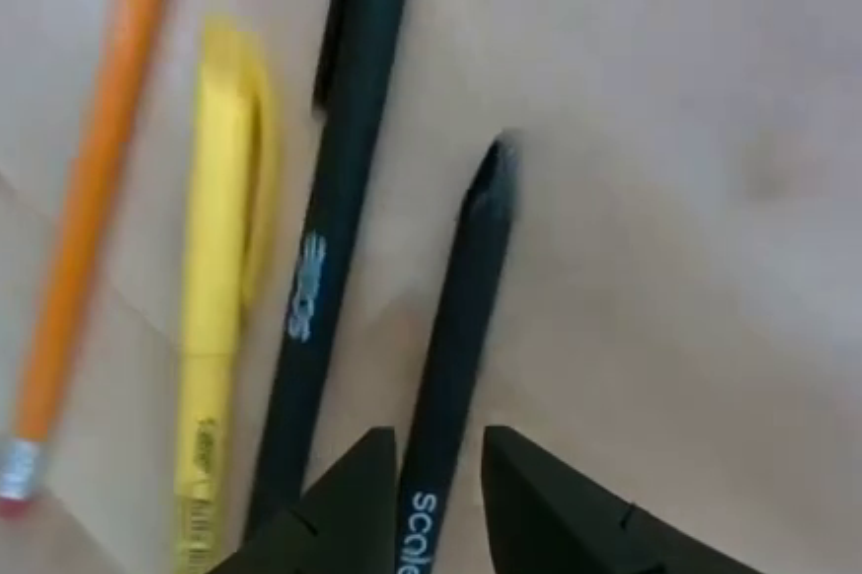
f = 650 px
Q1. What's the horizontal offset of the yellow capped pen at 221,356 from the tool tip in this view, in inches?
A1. About 1.7 inches to the left, I think.

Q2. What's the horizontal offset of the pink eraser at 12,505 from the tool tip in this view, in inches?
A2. About 3.7 inches to the left, I think.

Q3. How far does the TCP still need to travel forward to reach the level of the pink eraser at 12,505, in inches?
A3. The pink eraser at 12,505 is 0.9 inches ahead.

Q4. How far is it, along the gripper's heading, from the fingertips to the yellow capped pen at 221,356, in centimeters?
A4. 1.7 centimeters from the fingertips.

